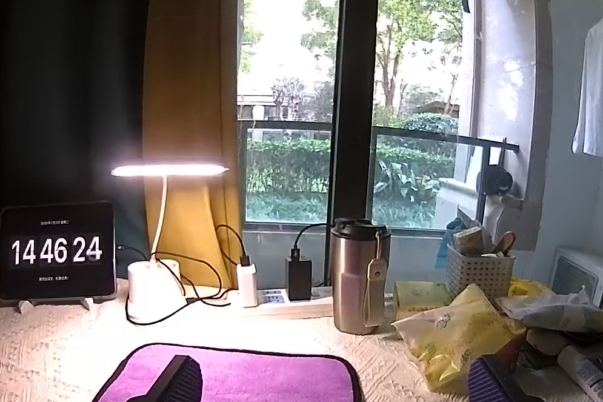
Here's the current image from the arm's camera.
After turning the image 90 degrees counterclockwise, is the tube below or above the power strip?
Above.
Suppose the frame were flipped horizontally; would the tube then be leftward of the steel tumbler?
Yes.
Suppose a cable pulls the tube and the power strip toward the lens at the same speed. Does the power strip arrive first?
No.
